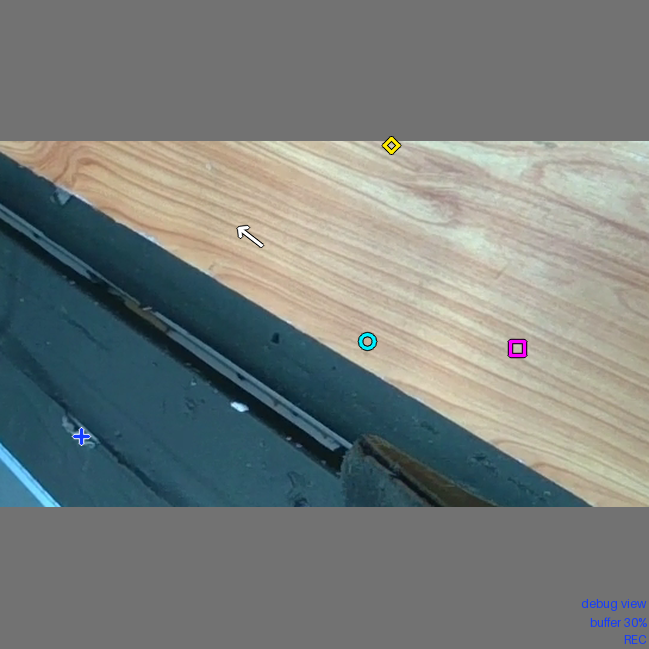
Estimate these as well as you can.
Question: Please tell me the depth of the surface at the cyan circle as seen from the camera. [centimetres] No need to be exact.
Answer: approx. 25 centimetres

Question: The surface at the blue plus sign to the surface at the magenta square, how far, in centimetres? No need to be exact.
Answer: approx. 21 centimetres

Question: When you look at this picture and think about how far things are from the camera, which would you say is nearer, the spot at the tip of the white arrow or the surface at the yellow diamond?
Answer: the surface at the yellow diamond

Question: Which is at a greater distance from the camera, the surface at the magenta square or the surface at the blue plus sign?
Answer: the surface at the blue plus sign

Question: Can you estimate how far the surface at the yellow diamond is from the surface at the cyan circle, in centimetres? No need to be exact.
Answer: approx. 6 centimetres

